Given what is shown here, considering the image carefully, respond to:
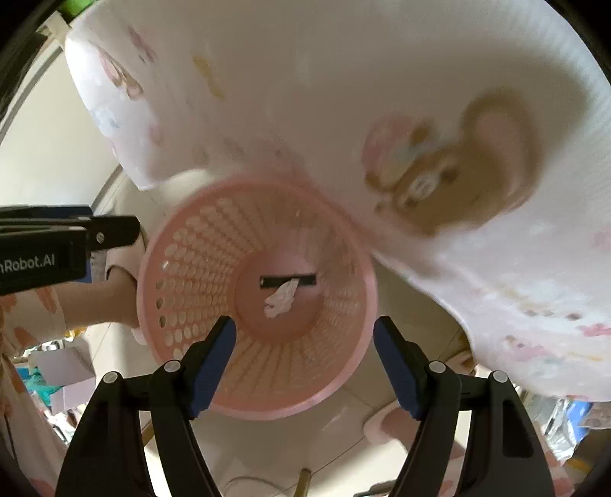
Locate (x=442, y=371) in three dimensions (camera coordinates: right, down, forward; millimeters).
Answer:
(50, 41, 67)

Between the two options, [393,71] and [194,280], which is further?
[194,280]

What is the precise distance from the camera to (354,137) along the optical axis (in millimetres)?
72

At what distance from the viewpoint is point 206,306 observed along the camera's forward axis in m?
0.331

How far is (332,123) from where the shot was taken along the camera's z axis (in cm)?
7.1

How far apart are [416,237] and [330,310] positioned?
0.779ft

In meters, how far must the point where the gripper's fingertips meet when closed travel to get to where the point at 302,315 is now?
0.275

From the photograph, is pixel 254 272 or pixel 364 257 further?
pixel 254 272

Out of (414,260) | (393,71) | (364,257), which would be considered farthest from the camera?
(364,257)

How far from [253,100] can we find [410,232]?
97mm

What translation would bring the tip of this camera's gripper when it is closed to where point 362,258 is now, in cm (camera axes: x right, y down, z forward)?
(4.9, -3.5, 7.2)

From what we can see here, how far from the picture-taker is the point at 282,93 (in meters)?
0.068

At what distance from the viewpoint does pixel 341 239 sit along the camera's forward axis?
0.218 meters

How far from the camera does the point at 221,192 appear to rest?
0.218 m

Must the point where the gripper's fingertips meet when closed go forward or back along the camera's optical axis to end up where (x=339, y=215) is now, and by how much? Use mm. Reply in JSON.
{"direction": "forward", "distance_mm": 67}

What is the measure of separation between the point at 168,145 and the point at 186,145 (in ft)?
0.083

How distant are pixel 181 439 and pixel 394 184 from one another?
111 mm

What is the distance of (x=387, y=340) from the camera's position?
93 millimetres

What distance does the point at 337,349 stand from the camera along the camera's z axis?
0.772 ft

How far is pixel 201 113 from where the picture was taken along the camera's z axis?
0.407 ft

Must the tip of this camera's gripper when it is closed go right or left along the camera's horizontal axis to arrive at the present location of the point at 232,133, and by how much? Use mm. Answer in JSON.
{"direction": "left", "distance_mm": 49}

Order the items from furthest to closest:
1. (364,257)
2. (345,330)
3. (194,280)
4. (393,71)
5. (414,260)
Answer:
(194,280)
(345,330)
(364,257)
(414,260)
(393,71)

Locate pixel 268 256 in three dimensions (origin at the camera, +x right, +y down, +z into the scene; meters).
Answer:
(-0.064, -0.002, 0.404)

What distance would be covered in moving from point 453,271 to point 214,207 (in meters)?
0.229

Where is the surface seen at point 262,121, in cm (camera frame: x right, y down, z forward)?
(-2.1, -6.5, 9.9)

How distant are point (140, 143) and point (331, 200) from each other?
231 millimetres
